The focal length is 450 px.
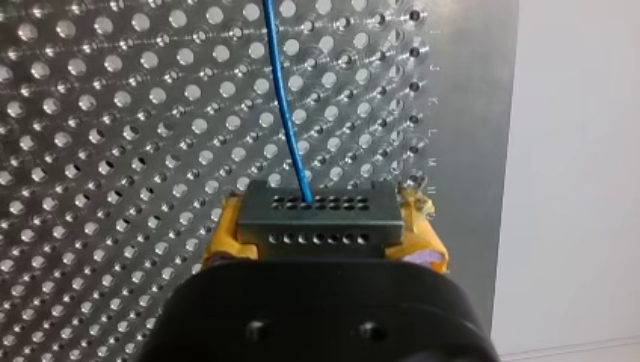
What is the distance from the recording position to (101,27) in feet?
0.81

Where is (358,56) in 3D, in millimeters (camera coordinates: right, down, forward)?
(23, -88, 291)

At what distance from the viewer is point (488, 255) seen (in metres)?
0.36

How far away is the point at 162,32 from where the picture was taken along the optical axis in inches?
10.38

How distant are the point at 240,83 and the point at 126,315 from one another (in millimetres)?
188

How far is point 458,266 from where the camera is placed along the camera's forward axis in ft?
1.19

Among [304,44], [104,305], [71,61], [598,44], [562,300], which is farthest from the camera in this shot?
[562,300]

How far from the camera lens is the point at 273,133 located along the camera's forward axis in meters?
0.31

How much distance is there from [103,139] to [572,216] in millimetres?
1001

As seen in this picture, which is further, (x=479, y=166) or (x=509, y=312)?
(x=509, y=312)

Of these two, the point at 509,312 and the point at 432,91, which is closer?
the point at 432,91

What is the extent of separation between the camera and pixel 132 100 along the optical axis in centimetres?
27.1

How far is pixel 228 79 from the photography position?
28.9 centimetres

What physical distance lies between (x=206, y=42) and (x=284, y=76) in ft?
0.17

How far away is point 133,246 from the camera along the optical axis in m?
0.31

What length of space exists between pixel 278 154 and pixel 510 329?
1143mm

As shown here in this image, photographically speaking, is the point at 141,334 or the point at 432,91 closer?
the point at 432,91

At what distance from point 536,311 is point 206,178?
115.6 cm

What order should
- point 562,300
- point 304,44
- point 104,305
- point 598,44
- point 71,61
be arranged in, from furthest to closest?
1. point 562,300
2. point 598,44
3. point 104,305
4. point 304,44
5. point 71,61

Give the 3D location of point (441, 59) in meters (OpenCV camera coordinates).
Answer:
(0.078, -0.087, 0.296)

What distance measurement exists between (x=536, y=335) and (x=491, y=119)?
114.0 cm

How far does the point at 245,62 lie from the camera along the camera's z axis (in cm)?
28.6

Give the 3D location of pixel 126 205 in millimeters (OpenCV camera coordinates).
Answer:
(-127, 8, 297)
